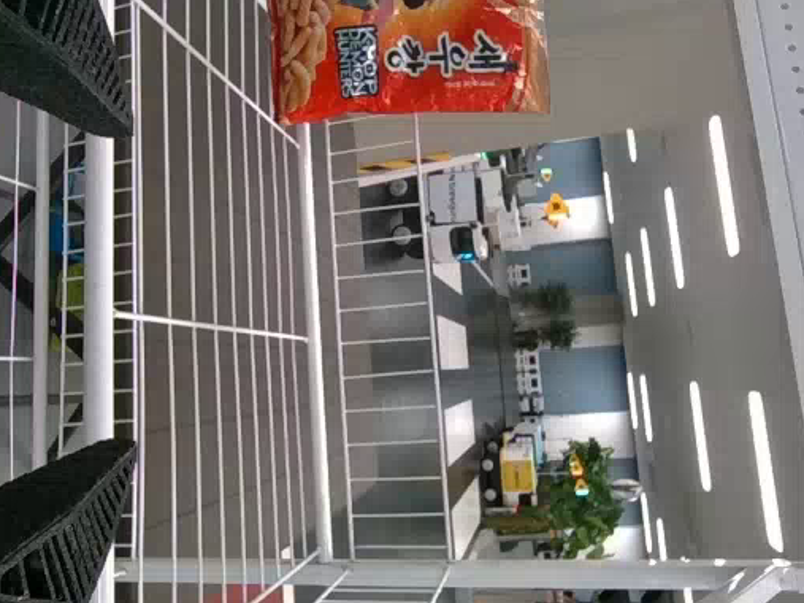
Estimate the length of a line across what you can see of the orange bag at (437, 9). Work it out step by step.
True size: about 20.3 cm
Endpoints: (272, 16), (540, 5)
Size in the image = sqrt((540 - 272)^2 + (16 - 5)^2) = 268 px
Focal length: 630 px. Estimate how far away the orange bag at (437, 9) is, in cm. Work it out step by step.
Distance from the camera = focal length * true size / size in the image = 630 * 20.3 / 268 = 47.7 cm
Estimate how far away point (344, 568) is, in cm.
45.6
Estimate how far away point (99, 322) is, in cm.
26.8
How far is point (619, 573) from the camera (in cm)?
42.3
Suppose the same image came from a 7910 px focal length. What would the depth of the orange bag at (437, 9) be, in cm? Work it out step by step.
Distance from the camera = focal length * true size / size in the image = 7910 * 20.3 / 268 = 599.2 cm
